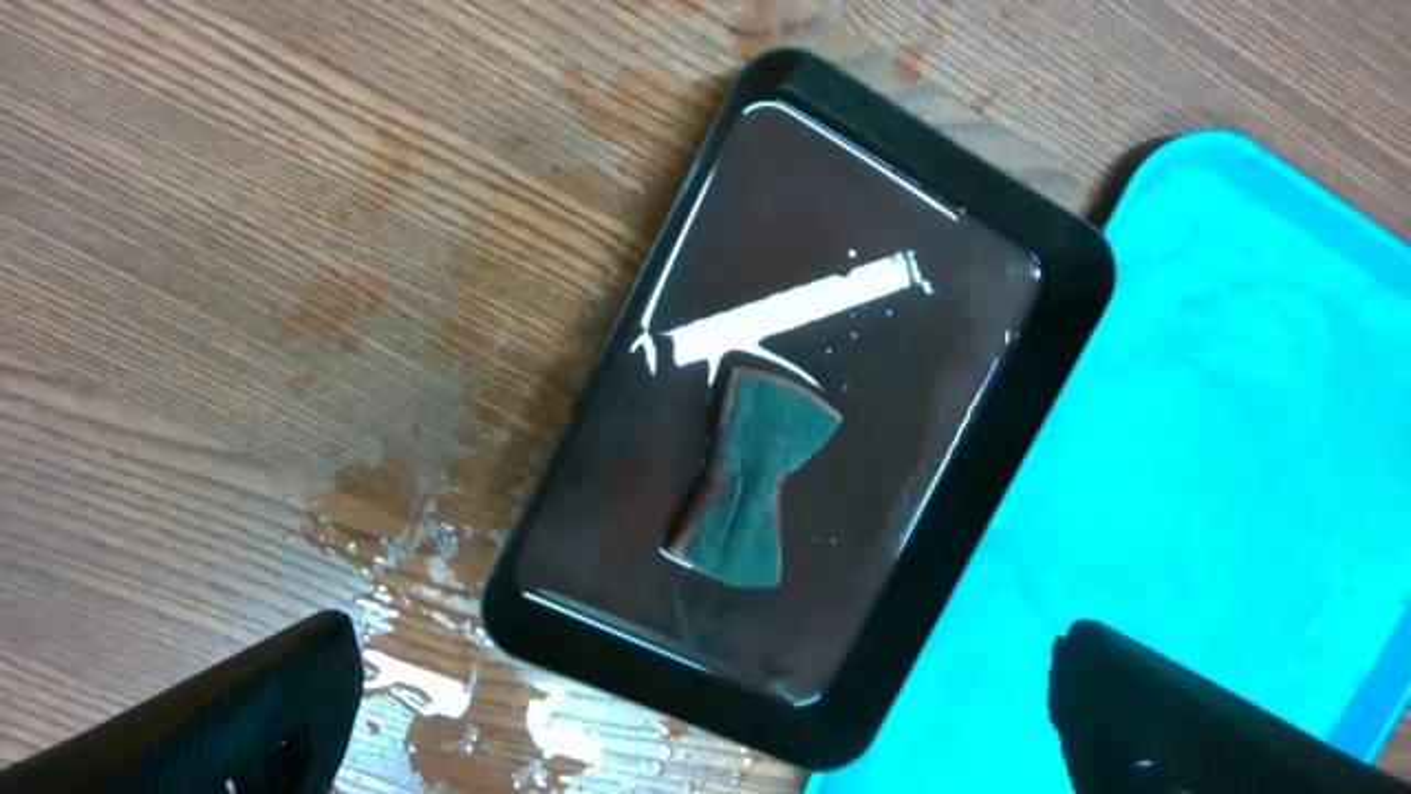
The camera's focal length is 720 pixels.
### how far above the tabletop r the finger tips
The tips are 9.3 inches up.

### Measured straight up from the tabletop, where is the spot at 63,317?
Its height is 0.0 inches.

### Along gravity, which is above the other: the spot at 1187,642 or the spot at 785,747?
It's the spot at 785,747.

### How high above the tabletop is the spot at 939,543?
It's 0.7 inches up.

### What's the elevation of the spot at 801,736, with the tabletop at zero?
Its height is 0.8 inches.

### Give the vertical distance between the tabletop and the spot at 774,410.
It's 1.1 inches up.

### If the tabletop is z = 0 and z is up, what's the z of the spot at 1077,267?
It's 1.0 inches up.

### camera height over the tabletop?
It's 12.8 inches up.

